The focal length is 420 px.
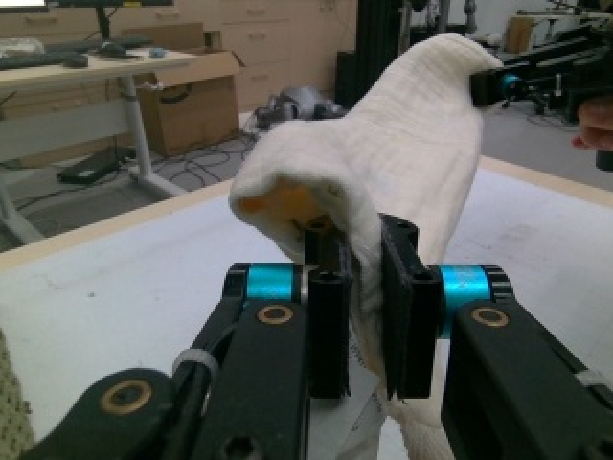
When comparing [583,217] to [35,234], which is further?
[35,234]

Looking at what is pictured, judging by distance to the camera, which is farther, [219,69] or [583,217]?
[219,69]

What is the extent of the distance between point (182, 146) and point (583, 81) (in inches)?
95.66

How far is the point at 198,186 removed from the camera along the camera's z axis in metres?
2.102

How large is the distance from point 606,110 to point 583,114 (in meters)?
0.014

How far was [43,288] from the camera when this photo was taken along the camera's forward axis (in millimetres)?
371

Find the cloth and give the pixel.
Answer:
[399,144]

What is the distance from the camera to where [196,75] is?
2316mm

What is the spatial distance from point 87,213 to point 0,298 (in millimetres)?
1672

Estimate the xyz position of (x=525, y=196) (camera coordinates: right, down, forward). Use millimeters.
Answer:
(280, -43, 521)

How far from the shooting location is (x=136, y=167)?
217.2 centimetres

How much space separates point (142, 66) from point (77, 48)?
1.179 ft

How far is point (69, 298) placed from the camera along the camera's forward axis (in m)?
0.361

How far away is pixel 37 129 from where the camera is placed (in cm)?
166.3

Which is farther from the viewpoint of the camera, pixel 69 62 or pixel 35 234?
pixel 35 234

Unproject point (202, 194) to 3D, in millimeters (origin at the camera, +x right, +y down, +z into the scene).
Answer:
(-139, -47, 558)

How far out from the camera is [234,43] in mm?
2791

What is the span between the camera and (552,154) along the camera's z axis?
101.87 inches
